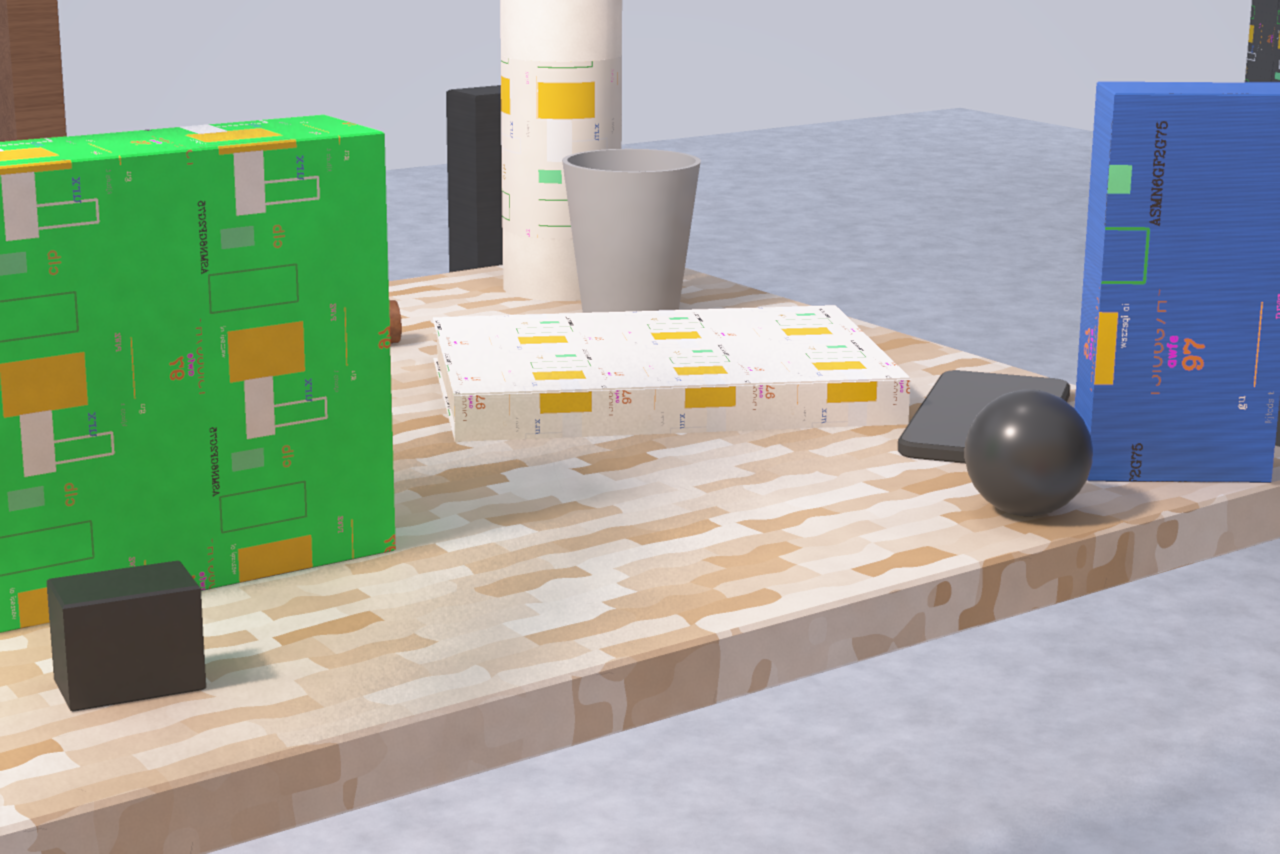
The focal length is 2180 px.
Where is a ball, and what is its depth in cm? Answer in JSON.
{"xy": [1028, 452], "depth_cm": 94.8}
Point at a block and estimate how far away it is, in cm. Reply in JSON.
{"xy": [126, 635], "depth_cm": 76.9}
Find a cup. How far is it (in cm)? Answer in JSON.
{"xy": [630, 226], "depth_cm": 128.4}
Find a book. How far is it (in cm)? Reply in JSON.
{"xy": [663, 373], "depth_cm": 111.5}
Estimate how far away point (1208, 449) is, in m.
1.02
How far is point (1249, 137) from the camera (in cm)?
98.1
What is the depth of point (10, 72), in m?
2.63
